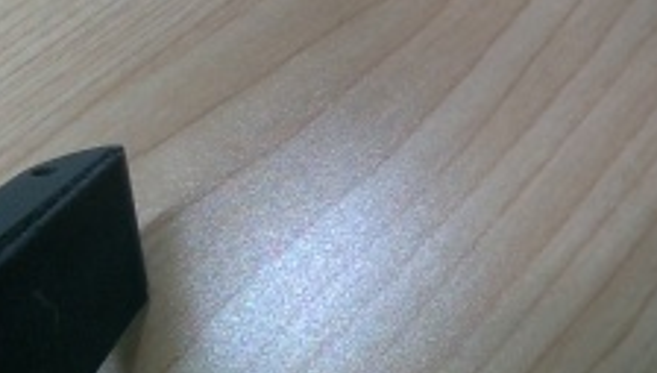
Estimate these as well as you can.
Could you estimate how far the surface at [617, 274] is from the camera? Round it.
about 9 centimetres
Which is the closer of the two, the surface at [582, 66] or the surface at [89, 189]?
the surface at [89, 189]
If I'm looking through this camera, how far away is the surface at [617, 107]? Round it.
about 11 centimetres
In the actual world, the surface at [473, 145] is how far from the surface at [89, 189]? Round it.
about 6 centimetres
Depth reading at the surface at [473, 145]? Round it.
about 11 centimetres
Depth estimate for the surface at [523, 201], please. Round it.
about 10 centimetres
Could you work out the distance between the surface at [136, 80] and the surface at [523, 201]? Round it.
about 7 centimetres
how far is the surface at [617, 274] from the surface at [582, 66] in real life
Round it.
about 4 centimetres
